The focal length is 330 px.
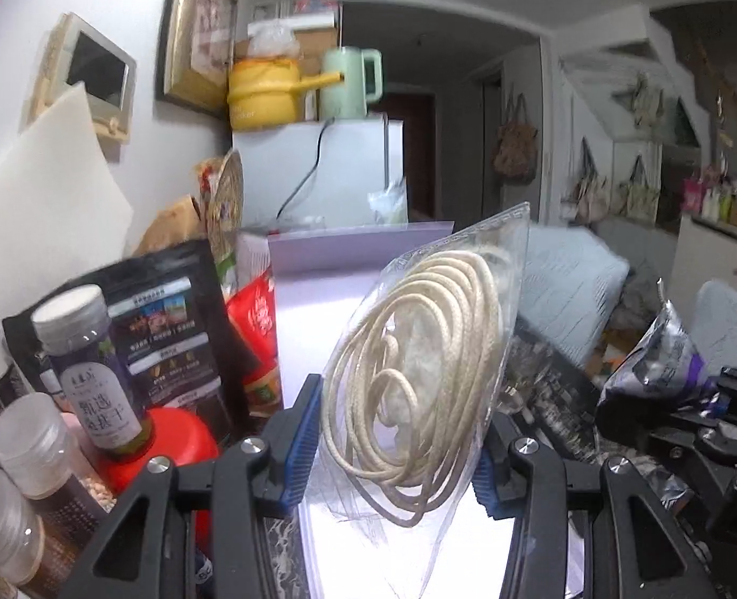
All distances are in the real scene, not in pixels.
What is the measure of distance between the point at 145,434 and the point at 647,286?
7.469 ft

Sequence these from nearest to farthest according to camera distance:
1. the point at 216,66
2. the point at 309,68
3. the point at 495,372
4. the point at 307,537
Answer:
the point at 495,372 < the point at 307,537 < the point at 216,66 < the point at 309,68

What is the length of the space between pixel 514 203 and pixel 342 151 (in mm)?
1752

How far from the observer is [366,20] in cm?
147.5

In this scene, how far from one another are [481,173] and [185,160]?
285.6 cm

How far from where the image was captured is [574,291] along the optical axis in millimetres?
588

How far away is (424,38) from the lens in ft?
5.824

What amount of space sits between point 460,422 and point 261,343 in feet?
0.947

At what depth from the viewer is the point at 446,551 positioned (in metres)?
0.240

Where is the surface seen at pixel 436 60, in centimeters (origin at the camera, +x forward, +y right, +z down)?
(226.3, 56.6, -209.3)

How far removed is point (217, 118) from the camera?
0.859 meters

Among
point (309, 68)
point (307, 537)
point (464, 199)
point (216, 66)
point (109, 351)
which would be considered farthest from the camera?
point (464, 199)

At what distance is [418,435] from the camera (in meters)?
0.079

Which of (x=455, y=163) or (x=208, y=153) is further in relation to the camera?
(x=455, y=163)

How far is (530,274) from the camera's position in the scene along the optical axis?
74.1 cm

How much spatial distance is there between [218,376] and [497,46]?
8.553ft

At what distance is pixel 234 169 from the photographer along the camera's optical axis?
56.7 centimetres

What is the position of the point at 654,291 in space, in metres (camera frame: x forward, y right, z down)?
(1.420, 1.726, -0.046)

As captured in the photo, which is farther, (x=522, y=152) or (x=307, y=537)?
(x=522, y=152)

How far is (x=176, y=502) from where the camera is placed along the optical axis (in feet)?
0.190

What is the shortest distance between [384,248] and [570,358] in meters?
0.449

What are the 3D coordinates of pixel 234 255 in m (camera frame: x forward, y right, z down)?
(0.568, -0.248, -0.081)

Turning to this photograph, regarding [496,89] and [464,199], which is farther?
[464,199]
